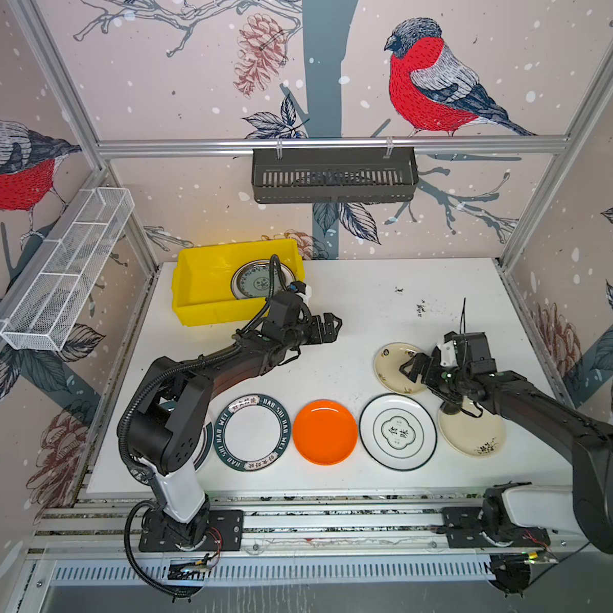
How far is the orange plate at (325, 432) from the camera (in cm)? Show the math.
Edges: (302, 454), (348, 409)
True size ~ 14.9 cm
Size in pixels = sqrt((348 - 302)**2 + (454 - 409)**2) = 64 px
Focal length ~ 370 px
Distance = focal length * true size / size in pixels = 370 * 14.9 / 64 = 86.1 cm
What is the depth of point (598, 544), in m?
0.437
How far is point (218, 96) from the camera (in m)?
0.907
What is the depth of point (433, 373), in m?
0.811
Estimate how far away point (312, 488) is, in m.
0.810
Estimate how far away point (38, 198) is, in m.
0.796
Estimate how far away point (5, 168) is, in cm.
71.3
